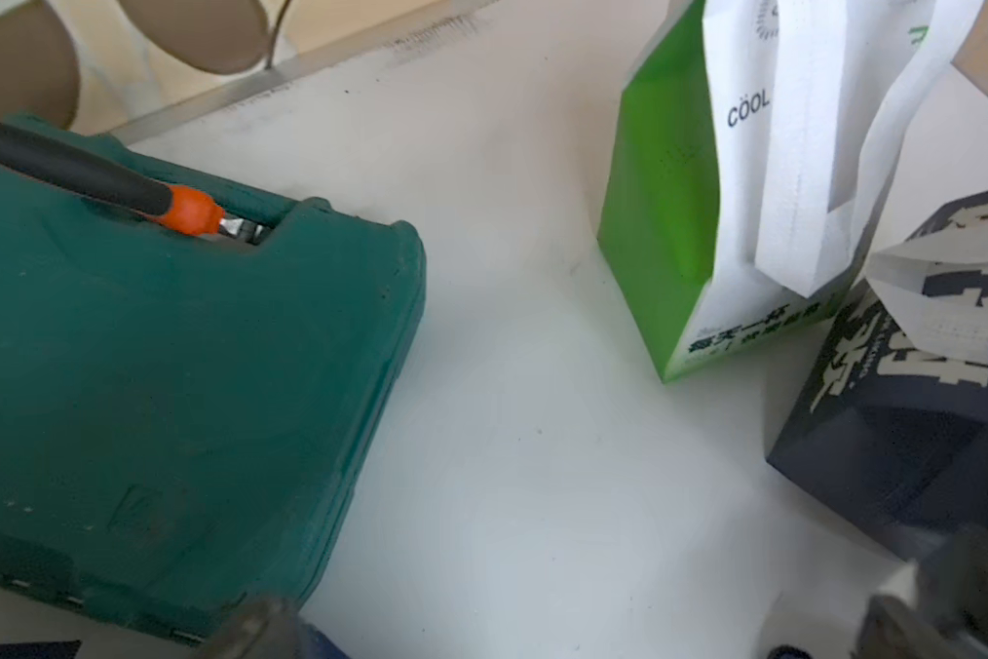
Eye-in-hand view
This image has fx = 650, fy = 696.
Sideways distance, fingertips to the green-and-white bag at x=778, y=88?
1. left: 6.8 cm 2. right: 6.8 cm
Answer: 2.
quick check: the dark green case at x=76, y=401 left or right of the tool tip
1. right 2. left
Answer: 2.
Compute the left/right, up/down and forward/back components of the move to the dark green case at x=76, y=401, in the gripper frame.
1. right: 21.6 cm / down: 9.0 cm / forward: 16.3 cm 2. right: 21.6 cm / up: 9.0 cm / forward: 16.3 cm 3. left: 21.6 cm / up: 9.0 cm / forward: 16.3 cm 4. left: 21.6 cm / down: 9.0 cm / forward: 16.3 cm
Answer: 4.
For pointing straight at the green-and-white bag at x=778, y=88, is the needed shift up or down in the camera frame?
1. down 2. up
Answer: 2.
